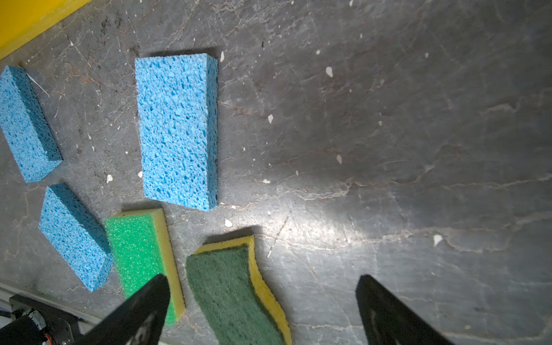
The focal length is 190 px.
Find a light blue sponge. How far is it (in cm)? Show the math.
Location: (67, 225)
Opposite edges: (44, 196), (108, 274)
Size in the image = sqrt((108 - 44)**2 + (274 - 196)**2) = 101 px
Actual size ~ 12.7 cm
Distance from the camera = focal length * actual size / size in the image = 190 * 12.7 / 101 = 23.9 cm
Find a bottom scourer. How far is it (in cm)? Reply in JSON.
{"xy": [136, 230], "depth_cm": 19.8}
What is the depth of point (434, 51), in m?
0.113
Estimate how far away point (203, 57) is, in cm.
14.6
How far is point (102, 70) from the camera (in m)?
0.203
